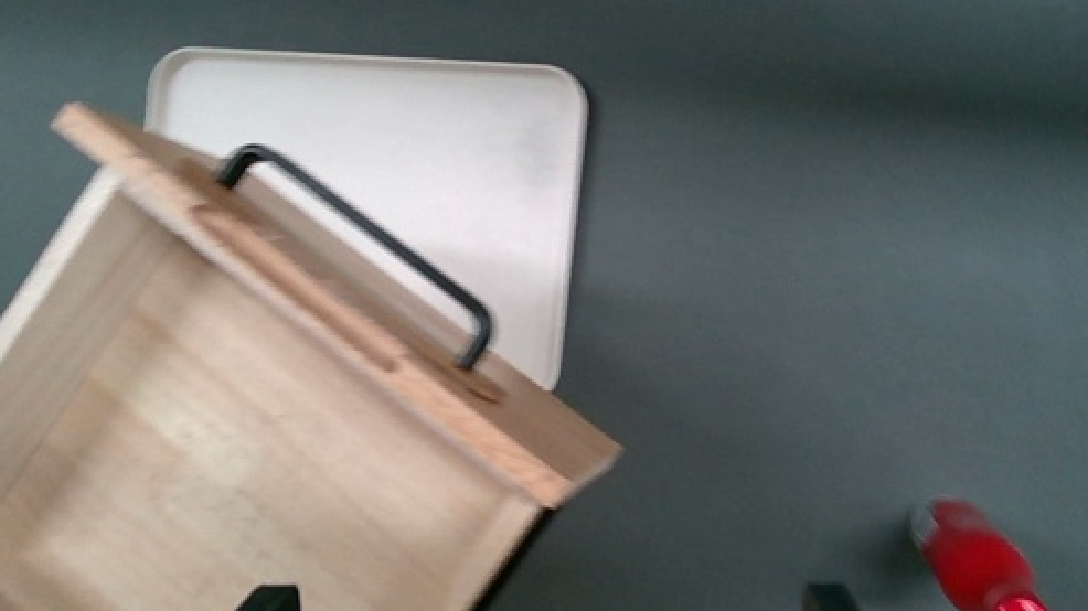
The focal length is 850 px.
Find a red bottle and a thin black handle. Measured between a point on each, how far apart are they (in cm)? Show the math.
Red bottle: at (980, 572), depth: about 48.2 cm
Thin black handle: at (250, 153), depth: about 42.6 cm
Difference in the image plane: about 45.5 cm
Depth difference = 48.2 - 42.6 = 5.6 cm
Straight-line distance = sqrt(difference in the image plane^2 + depth difference^2) = sqrt(45.5^2 + 5.6^2) = 45.8 cm
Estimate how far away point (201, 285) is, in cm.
49.3
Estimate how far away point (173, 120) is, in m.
0.726
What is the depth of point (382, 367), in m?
0.376
